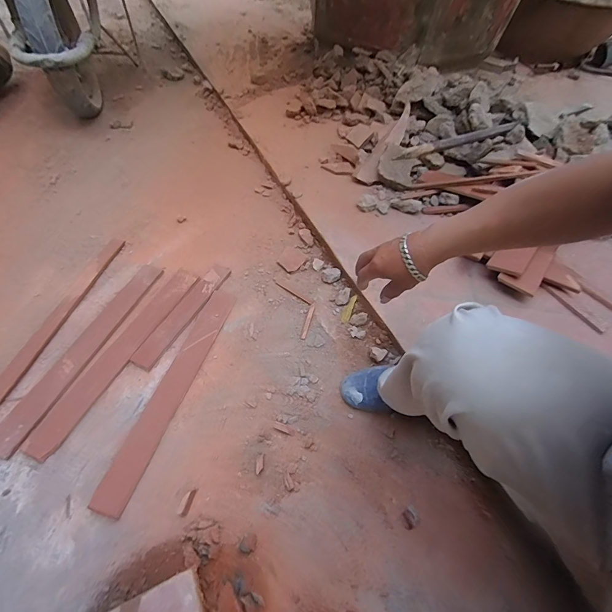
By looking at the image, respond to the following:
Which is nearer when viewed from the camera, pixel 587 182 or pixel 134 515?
pixel 587 182

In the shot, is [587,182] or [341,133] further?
[341,133]

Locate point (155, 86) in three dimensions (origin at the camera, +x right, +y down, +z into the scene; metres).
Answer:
(-0.703, -1.024, 1.603)

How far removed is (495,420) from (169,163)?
1268 millimetres

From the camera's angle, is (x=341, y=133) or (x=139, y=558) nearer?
(x=139, y=558)

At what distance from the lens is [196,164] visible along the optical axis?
1217 millimetres

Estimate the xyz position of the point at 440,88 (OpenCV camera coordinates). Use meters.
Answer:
(0.472, -0.763, 1.208)

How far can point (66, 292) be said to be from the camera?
0.865m

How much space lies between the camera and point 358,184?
113.2cm

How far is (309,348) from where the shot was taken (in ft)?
2.624

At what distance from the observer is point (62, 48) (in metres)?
1.115

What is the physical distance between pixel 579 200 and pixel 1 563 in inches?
36.67

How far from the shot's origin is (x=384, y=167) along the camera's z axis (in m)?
1.073

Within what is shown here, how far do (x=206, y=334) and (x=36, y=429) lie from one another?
357 mm

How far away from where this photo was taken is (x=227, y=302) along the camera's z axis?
867mm

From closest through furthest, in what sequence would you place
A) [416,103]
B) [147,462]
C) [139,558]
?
[139,558] → [147,462] → [416,103]

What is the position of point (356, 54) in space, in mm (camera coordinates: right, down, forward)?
(220, -1087, 1490)

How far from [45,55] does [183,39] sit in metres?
1.092

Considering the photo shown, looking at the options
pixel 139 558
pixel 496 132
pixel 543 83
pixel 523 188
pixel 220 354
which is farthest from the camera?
pixel 543 83

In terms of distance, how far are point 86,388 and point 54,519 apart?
23.1 cm

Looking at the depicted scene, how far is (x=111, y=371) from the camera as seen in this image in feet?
2.408

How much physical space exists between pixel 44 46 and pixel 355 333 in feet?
4.394

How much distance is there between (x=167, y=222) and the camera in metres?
1.036
